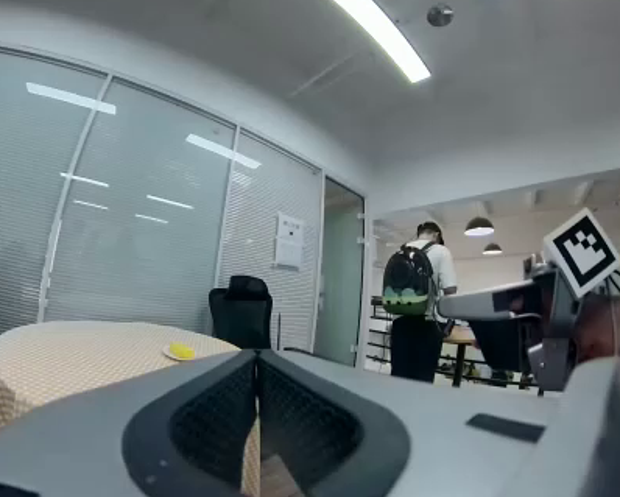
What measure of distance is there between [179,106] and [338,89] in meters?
2.140

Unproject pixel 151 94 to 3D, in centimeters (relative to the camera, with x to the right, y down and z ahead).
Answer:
(-108.0, -113.5, 123.8)

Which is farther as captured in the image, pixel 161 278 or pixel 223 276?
pixel 223 276

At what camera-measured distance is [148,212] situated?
1.240 m

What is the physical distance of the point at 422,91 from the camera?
8.914 feet

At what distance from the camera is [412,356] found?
1.644 m

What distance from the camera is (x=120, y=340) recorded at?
75.3cm

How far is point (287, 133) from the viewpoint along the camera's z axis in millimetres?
2219

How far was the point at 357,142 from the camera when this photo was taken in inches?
126.41

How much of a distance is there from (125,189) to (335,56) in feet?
8.468

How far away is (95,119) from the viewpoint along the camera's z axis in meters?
0.961

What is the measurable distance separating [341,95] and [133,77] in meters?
2.549

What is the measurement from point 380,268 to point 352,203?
95.2cm

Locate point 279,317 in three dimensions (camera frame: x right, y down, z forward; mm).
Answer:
(-241, 579, 1939)

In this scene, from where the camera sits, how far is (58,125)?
781 mm

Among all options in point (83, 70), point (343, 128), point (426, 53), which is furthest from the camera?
point (343, 128)

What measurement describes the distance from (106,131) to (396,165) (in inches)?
129.55

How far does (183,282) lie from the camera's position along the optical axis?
1396 millimetres

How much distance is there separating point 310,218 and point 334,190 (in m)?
0.686

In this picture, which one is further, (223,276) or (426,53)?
(426,53)

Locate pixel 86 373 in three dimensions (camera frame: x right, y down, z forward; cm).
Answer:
(-59.4, 37.0, 42.5)

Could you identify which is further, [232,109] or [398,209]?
[398,209]

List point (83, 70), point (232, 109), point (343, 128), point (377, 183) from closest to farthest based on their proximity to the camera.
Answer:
point (83, 70) → point (232, 109) → point (343, 128) → point (377, 183)
